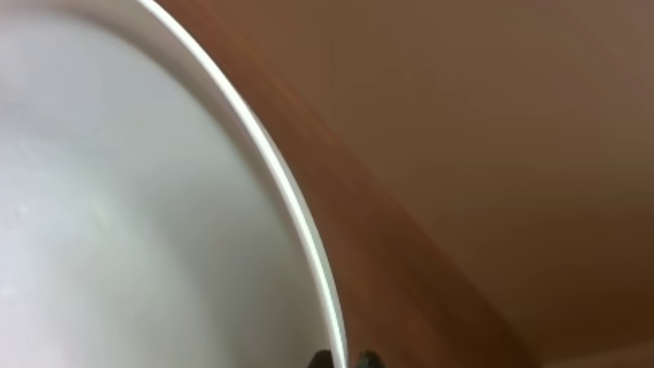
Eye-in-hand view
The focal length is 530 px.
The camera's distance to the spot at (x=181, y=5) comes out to 54 cm.
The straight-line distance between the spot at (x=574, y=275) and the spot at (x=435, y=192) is 25 cm.
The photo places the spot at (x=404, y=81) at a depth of 59 cm.
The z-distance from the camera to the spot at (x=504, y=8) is 51 cm.
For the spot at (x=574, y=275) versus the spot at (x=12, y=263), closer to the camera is the spot at (x=12, y=263).
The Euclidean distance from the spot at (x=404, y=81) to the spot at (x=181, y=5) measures 25 cm.
